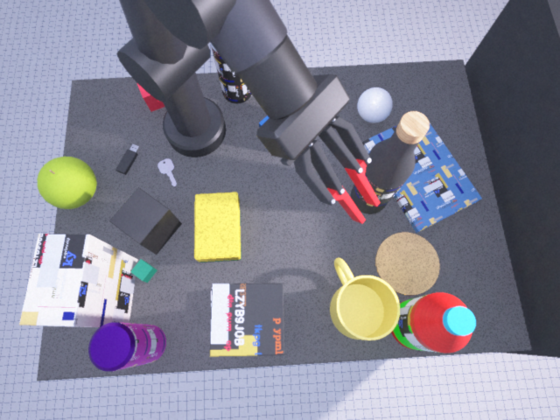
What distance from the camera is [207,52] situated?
489 mm

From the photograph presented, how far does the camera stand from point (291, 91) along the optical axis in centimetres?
33.4

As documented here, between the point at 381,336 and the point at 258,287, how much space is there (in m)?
0.208

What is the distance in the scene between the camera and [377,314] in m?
0.577

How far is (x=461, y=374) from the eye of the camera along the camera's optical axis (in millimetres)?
1243

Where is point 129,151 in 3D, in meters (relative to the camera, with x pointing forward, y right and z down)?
(0.652, -0.249, -0.096)

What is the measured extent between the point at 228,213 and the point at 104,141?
0.262 metres

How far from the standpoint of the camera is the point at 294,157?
358 millimetres

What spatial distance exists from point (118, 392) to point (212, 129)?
3.288ft

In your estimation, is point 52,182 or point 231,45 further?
point 52,182

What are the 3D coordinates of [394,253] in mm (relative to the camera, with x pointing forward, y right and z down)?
(604, 175, 67)

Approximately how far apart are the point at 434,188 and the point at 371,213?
109mm

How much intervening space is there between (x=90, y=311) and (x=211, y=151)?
30.8 cm

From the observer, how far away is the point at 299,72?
1.093 ft

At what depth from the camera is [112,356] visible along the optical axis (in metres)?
0.439

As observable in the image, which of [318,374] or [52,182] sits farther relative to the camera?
[318,374]

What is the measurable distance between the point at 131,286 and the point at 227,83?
34.8cm

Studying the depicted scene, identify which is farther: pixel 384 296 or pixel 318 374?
pixel 318 374

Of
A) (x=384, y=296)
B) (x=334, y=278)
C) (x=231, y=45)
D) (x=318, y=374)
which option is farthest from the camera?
(x=318, y=374)

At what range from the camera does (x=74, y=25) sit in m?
1.658

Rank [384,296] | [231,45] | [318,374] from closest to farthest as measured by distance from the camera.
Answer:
[231,45], [384,296], [318,374]

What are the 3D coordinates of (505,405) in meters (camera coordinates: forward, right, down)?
(1.215, 0.696, 0.604)

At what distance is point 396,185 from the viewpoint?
506mm
